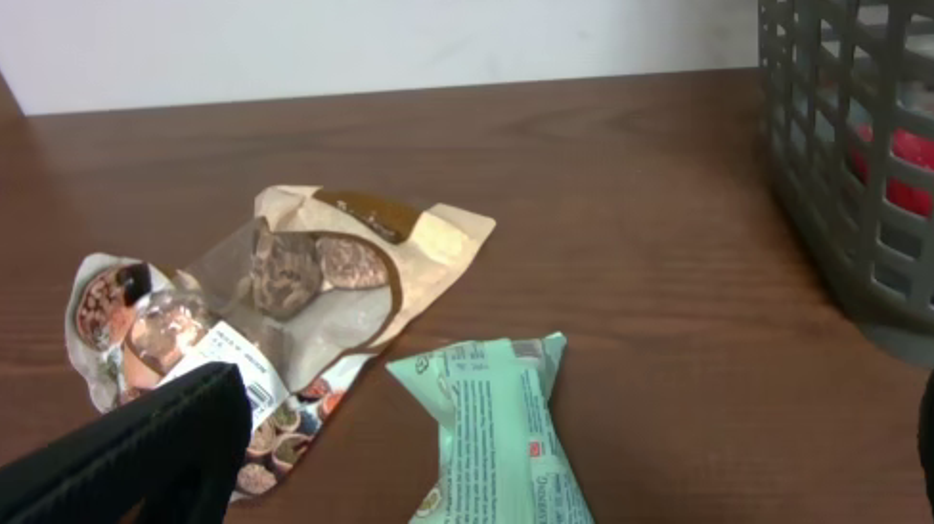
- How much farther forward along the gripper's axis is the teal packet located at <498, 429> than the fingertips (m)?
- 0.098 m
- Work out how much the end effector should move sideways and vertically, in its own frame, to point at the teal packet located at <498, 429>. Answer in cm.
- 1.6 cm to the left, 11.6 cm down
